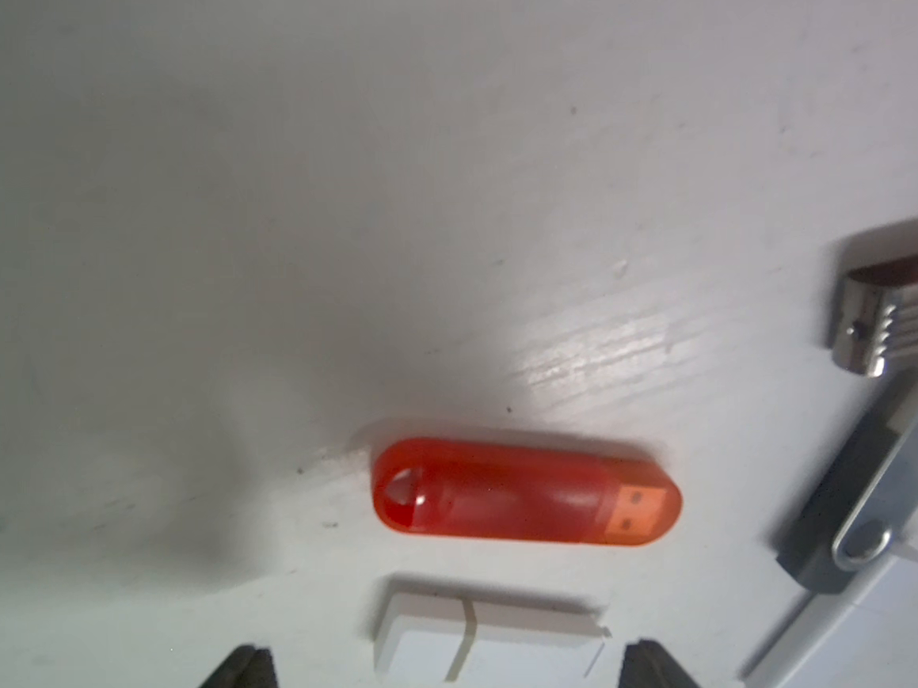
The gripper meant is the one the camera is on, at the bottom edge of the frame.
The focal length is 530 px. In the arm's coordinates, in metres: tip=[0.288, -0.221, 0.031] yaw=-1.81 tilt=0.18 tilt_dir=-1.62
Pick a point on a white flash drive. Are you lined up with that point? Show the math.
White flash drive: pixel (481, 642)
Spot straight below the gripper: (437, 564)
Error right in the picture ≈ 0.008 m
Error up in the picture ≈ -0.018 m
Picture right, in the arm's axes = (cos(yaw), sin(yaw)) = (cos(-1.81), sin(-1.81)) = (-0.237, -0.972)
Picture up, in the arm's axes = (-sin(yaw), cos(yaw)) = (0.972, -0.237)
Move = error right × picture right + error up × picture up = 0.008 × (-0.237, -0.972) + (-0.018) × (0.972, -0.237) = (-0.019, -0.004) m
New position = tip + move = (0.288, -0.221) + (-0.019, -0.004) = (0.269, -0.225) m
Length of the move = √((-0.019)² + (-0.004)²) = 0.019 m
Lined up (within 0.02 m)? 0.019 < 0.02, so yes
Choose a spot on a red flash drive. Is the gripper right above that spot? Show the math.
Red flash drive: pixel (524, 492)
Spot straight below the gripper: (437, 564)
Error right in the picture ≈ 0.015 m
Error up in the picture ≈ 0.022 m
Picture right, in the arm's axes = (cos(yaw), sin(yaw)) = (cos(-1.81), sin(-1.81)) = (-0.237, -0.972)
Picture up, in the arm's axes = (-sin(yaw), cos(yaw)) = (0.972, -0.237)
Move = error right × picture right + error up × picture up = 0.015 × (-0.237, -0.972) + 0.022 × (0.972, -0.237) = (0.018, -0.020) m
New position = tip + move = (0.288, -0.221) + (0.018, -0.020) = (0.306, -0.241) m
Length of the move = √(0.018² + (-0.020)²) = 0.027 m
Lined up (within 0.02 m)? 0.027 ≥ 0.02, so no
